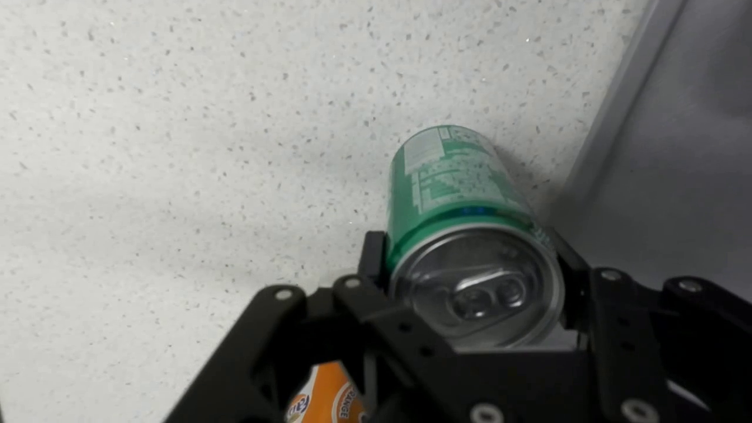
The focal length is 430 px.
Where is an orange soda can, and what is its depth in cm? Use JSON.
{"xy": [327, 403], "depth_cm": 22.7}
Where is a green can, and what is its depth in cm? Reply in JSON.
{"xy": [473, 269], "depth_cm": 13.3}
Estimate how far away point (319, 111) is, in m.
0.215
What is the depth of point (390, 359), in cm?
8.8
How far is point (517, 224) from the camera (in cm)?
13.1
